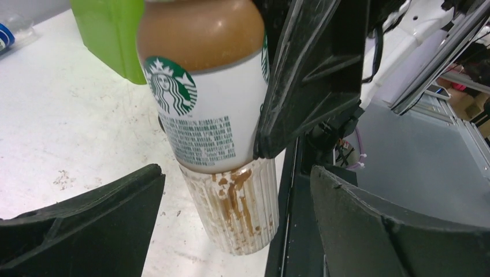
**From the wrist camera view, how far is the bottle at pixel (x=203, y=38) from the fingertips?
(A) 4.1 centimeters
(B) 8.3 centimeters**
B

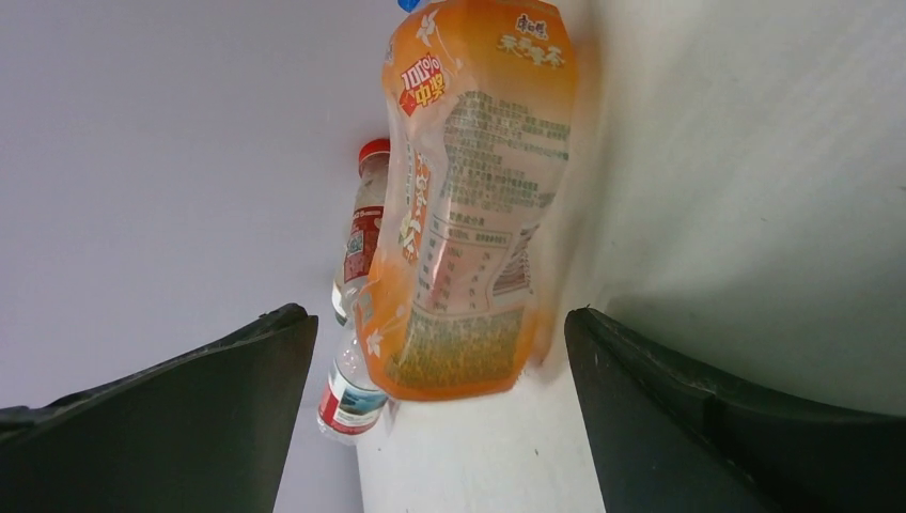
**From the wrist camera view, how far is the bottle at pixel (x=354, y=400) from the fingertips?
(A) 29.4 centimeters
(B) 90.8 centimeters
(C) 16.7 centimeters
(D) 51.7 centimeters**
A

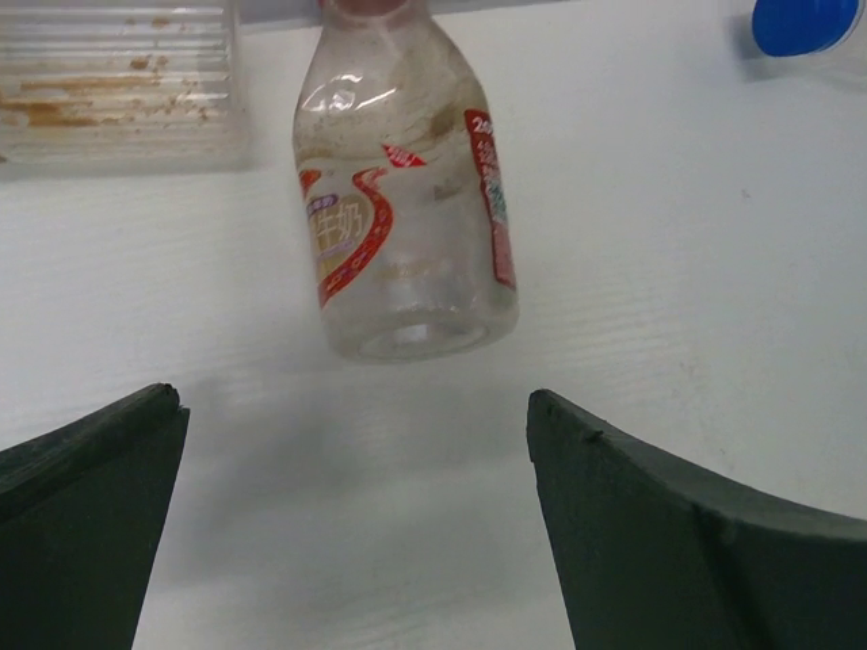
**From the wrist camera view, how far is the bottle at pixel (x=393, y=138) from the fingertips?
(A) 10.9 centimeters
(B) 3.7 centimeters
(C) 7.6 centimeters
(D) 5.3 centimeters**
C

